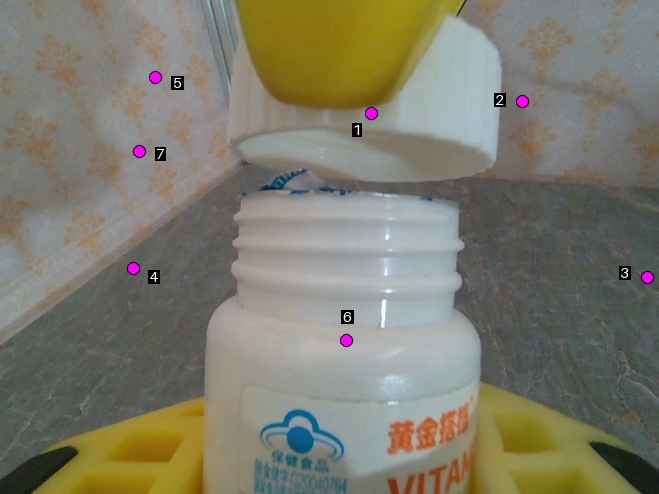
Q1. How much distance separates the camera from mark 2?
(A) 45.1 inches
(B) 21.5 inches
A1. (B) 21.5 inches

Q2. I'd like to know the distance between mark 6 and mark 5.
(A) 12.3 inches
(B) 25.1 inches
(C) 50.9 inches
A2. (B) 25.1 inches

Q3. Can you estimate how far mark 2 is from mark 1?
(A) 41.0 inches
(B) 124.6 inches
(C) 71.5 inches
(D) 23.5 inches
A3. (D) 23.5 inches

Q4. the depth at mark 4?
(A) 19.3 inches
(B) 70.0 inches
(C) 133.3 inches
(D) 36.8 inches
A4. (A) 19.3 inches

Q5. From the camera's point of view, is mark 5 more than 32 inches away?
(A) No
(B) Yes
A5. (A) No

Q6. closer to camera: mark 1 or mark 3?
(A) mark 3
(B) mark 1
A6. (B) mark 1

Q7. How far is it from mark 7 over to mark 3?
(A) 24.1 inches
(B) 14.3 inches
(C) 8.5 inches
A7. (A) 24.1 inches

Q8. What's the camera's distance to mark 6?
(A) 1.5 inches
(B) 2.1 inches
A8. (B) 2.1 inches

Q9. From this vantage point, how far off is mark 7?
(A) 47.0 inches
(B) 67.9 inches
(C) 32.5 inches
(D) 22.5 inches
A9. (D) 22.5 inches

